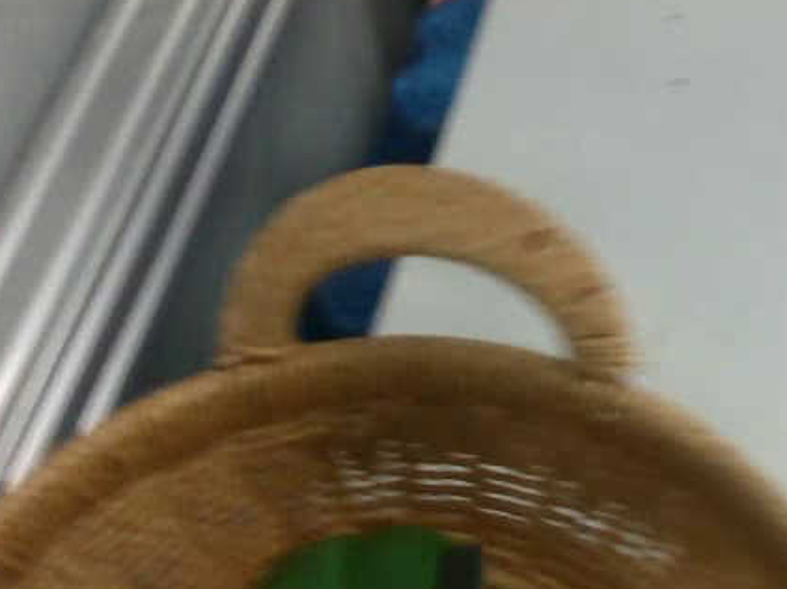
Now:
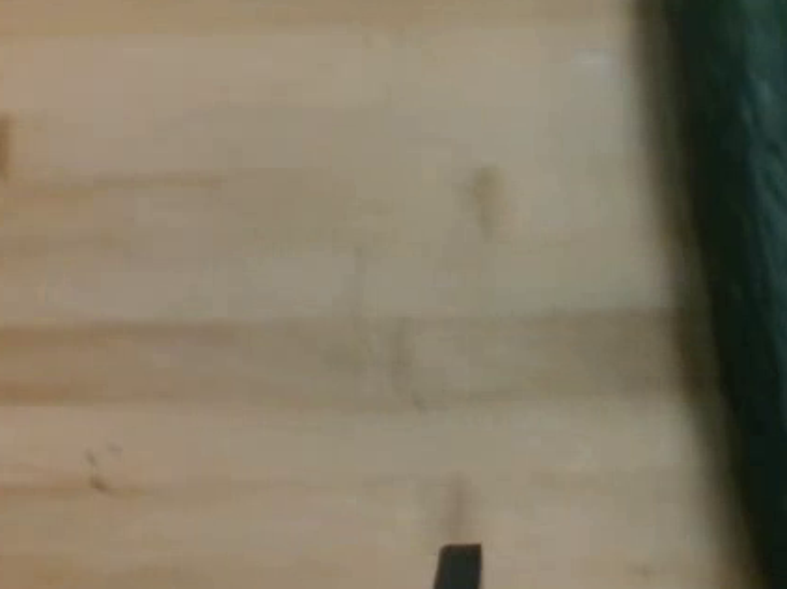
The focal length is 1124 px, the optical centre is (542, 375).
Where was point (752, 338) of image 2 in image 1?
out of view
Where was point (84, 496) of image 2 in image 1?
out of view
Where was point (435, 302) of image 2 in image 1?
out of view
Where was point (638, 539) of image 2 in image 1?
out of view
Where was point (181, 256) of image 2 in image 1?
out of view
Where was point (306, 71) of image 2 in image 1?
out of view
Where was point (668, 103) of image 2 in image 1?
out of view
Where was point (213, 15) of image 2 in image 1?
out of view
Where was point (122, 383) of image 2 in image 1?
out of view
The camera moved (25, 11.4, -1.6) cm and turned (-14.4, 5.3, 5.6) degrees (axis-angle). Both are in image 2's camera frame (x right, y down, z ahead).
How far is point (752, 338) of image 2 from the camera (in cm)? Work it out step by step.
Match in image 1: out of view, so can't triangulate
Depth ≈ 30.1 cm
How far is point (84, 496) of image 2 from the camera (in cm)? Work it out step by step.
Match in image 1: out of view, so can't triangulate
Depth ≈ 33.0 cm
